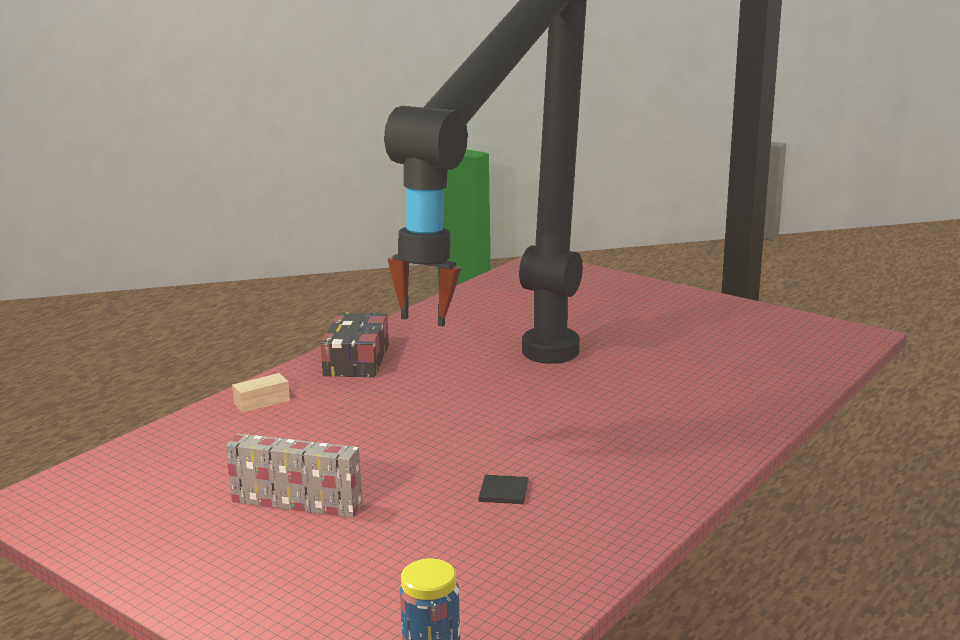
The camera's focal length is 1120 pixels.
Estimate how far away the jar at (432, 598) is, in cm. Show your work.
Actual size ≈ 6.2 cm
Endpoints: (400, 600), (458, 598)
Size in the image = √((458 − 400)² + (600 − 598)²) = 58 px
Depth = focal length × actual size / size in the image = 1120 × 6.2 / 58 = 119.7 cm
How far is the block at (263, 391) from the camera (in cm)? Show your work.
Actual size ≈ 9.5 cm
Endpoints: (234, 399), (288, 385)
Size in the image = √((288 − 234)² + (399 − 385)²) = 56 px
Depth = focal length × actual size / size in the image = 1120 × 9.5 / 56 = 190.0 cm
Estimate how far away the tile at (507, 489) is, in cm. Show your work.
Actual size ≈ 6.6 cm
Endpoints: (481, 488), (526, 490)
Size in the image = √((526 − 481)² + (490 − 488)²) = 45 px
Depth = focal length × actual size / size in the image = 1120 × 6.6 / 45 = 164.3 cm
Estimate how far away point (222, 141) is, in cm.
416.2
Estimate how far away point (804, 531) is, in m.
2.648
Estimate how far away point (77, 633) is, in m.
2.342
